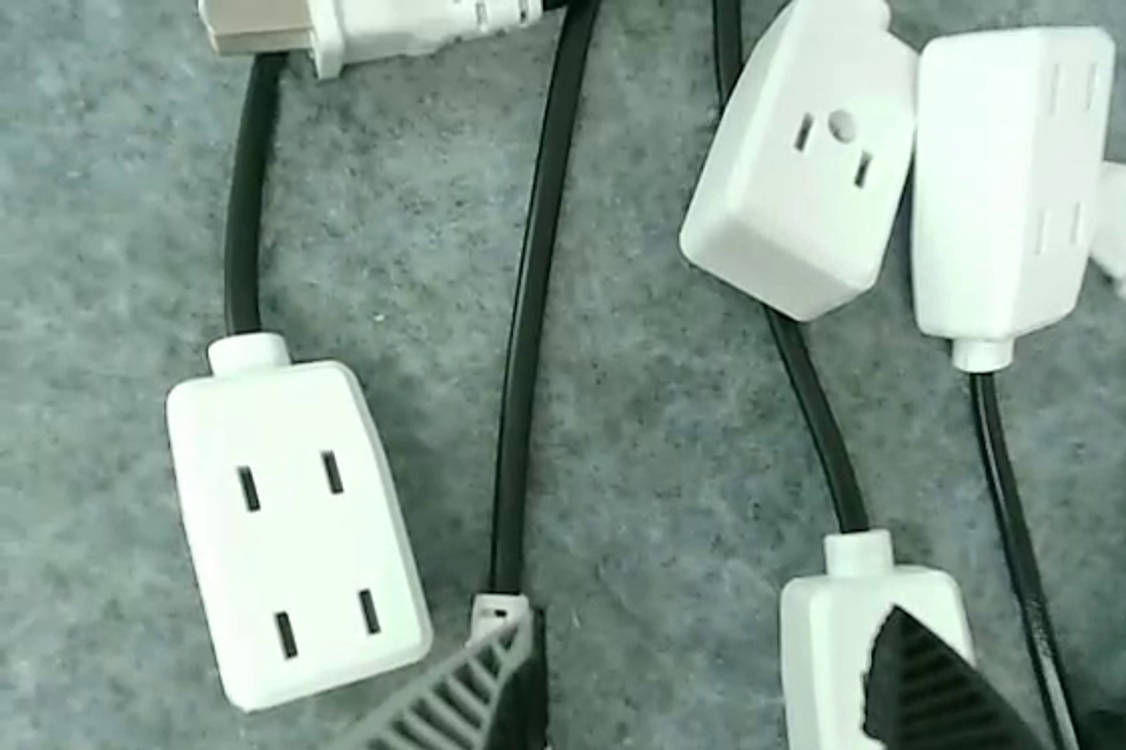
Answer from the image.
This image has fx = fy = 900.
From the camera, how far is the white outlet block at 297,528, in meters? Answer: Roughly 0.134 m.
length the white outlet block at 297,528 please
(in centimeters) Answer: Probably 5.0 cm.
